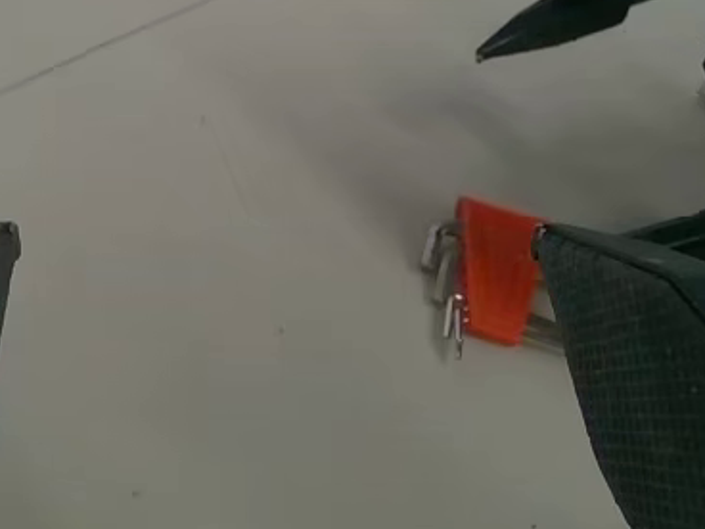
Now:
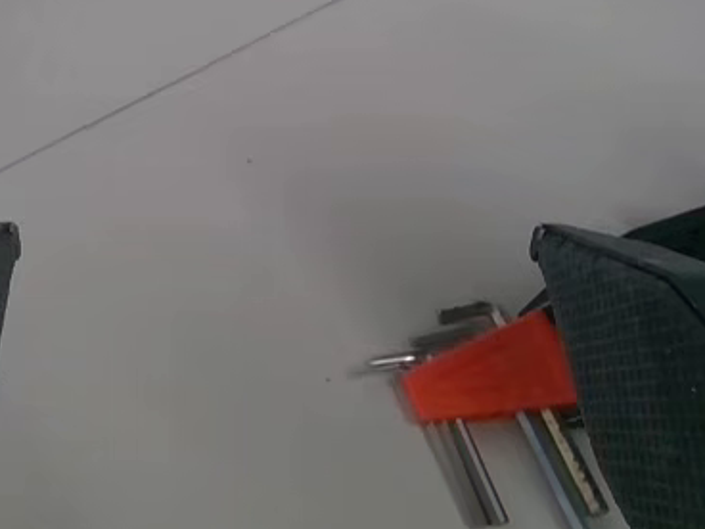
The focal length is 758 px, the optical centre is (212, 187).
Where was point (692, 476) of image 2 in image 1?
on the gripper
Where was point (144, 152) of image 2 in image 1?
[101, 100]
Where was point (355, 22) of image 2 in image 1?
out of view
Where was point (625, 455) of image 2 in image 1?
on the gripper
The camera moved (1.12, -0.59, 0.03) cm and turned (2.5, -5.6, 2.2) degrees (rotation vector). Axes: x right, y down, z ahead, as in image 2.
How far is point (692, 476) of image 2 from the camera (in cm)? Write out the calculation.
In image 1: it moves with the camera, so can't triangulate
Depth ≈ 7.0 cm
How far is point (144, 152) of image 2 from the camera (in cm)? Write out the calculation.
In image 1: (101, 100)
Lens distortion: small
Corrected for the turn = (101, 100) rotated by (-2.5, 5.6, -2.2) degrees = (174, 137)
Shift in x = 174 - 144 = 30 px
Pixels from centre = 174 - 212 = -38 px
Depth = (focal length · move right - pixels from centre · move ahead) / shift = (758 · 1.12 - (-38) · 0.03) / 30 = (848.96 - (-1.14)) / 30 = 850.1 / 30 = 28.3 cm
